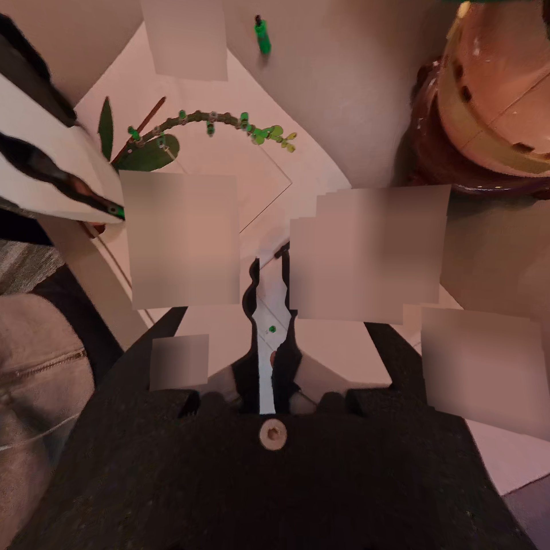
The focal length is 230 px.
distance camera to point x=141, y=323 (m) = 0.188
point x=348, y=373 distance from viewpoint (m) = 0.065
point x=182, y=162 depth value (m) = 0.172
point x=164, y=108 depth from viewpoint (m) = 0.174
